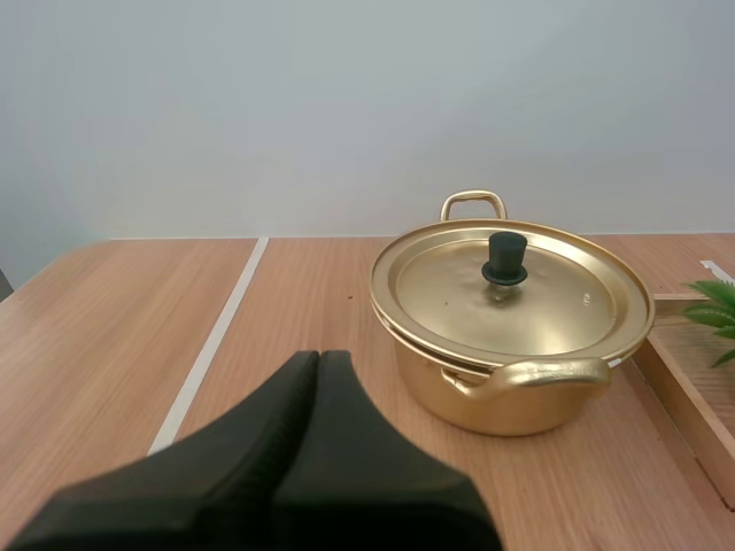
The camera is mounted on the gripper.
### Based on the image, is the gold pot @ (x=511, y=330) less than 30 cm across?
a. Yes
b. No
a.

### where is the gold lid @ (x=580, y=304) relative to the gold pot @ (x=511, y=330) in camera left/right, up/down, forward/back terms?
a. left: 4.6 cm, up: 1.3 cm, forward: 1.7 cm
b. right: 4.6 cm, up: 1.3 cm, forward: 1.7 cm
b.

